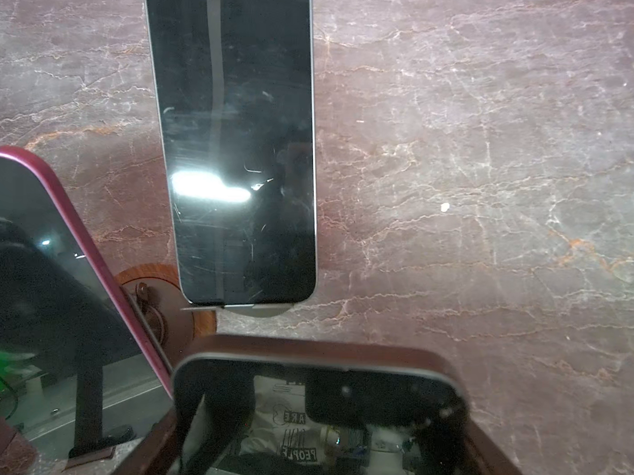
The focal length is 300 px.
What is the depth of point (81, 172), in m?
0.252
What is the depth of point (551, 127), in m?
0.254
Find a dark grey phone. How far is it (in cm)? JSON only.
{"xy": [228, 29], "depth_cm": 12.9}
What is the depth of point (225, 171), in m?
0.143
